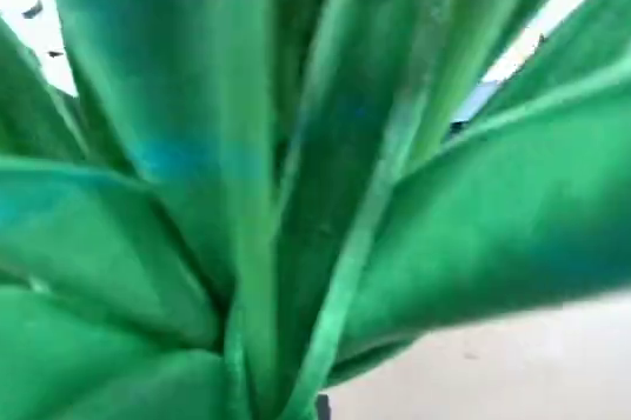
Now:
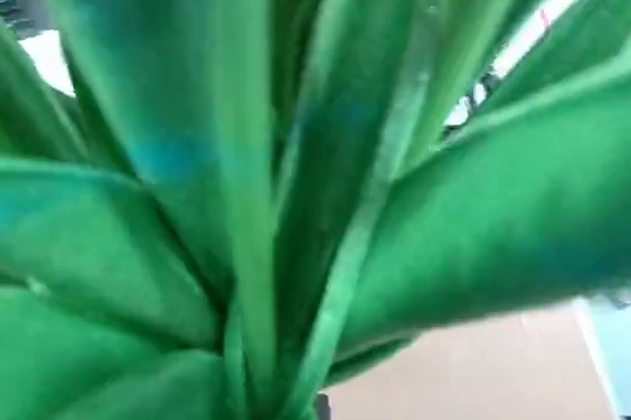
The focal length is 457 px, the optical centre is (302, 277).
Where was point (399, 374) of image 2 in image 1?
[512, 376]
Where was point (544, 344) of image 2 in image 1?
out of view
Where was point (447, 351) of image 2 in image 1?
[556, 352]
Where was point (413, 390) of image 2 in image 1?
[527, 391]
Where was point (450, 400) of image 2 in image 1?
[563, 400]
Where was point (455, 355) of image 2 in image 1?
[563, 356]
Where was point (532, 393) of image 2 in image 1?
out of view
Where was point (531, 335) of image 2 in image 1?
out of view
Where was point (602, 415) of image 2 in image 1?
out of view
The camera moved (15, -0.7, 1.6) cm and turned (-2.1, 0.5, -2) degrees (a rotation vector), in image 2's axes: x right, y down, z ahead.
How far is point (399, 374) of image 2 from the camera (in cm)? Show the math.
Same point in image 1: (512, 376)
Lens distortion: small
Without the rotation = (512, 376) rotated by (2.1, -0.5, 2) degrees = (502, 365)
Disparity in x = 502 − 399 = 103 px
Pixels from centre = 502 − 302 = 200 px
Depth = (focal length × move right − pixels from centre × move ahead) ÷ disparity = (457 × 15 − 200 × 1.6) ÷ 103 = (6855 − 320) ÷ 103 = 6535 ÷ 103 = 63.4 cm
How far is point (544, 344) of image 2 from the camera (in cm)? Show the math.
Same point in image 1: out of view, so can't triangulate
Depth ≈ 65.5 cm
